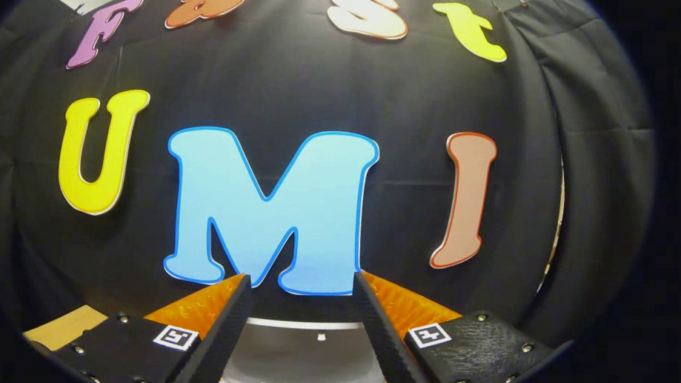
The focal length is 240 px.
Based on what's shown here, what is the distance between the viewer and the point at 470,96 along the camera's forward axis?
40.5 cm

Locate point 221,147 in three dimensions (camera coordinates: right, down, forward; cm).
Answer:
(-17.7, -7.4, 31.3)

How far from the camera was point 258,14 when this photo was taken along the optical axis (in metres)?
0.338

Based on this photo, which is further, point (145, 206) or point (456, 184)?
point (456, 184)

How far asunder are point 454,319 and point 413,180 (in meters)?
0.320

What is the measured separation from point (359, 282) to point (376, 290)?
0.046 ft

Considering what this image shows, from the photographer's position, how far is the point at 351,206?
0.347m

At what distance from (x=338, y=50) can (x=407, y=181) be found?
296 millimetres

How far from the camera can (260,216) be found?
32.2 centimetres

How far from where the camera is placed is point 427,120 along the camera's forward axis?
38.3 centimetres

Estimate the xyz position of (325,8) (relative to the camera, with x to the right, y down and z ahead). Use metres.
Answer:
(-0.010, -0.446, 0.363)

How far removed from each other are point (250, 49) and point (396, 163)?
35.0 cm

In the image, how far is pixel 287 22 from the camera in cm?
34.8

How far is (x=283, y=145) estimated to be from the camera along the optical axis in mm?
339

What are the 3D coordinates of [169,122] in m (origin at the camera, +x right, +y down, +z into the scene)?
(-0.289, -0.131, 0.308)

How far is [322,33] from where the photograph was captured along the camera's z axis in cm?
35.8

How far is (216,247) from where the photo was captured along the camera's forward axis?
31.5 cm

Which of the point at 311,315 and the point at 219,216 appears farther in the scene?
the point at 311,315

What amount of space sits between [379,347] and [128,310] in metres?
0.610

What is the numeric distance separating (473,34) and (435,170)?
0.470 meters
